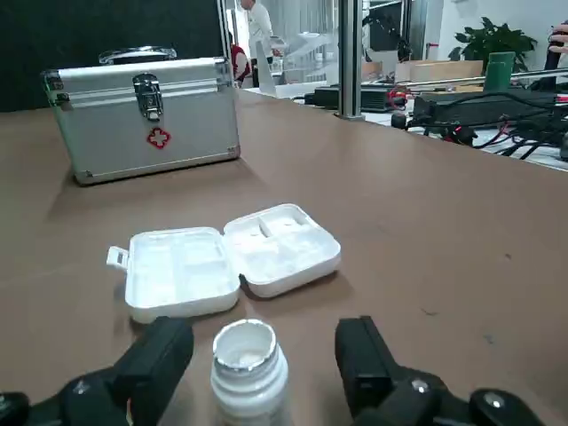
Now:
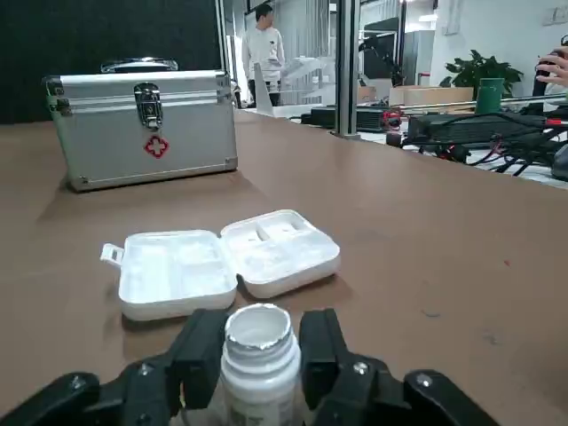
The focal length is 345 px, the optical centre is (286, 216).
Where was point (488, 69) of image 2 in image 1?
[500, 38]
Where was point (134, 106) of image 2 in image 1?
[134, 98]
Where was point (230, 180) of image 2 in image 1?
[233, 169]
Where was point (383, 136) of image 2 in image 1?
[388, 116]
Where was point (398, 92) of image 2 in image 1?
[404, 68]
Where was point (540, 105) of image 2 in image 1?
[553, 78]
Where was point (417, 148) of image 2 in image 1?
[423, 130]
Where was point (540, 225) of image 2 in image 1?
[544, 215]
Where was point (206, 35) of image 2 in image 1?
[205, 12]
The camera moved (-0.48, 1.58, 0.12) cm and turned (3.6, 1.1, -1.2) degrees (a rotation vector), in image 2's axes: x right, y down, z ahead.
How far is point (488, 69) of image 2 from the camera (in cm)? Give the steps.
Same point in image 1: (500, 38)
Lens distortion: small
Without the rotation = (500, 38) rotated by (-3.6, -1.1, 1.2) degrees = (488, 71)
Shift in y = 71 - 69 = 2 px, too small to triangulate
Estimated depth: about 318.4 cm
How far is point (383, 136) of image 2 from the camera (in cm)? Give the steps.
Same point in image 1: (388, 116)
Lens distortion: small
Without the rotation = (388, 116) rotated by (-3.6, -1.1, 1.2) degrees = (381, 142)
Shift in y = 142 - 136 = 6 px, too small to triangulate
Estimated depth: about 89.5 cm
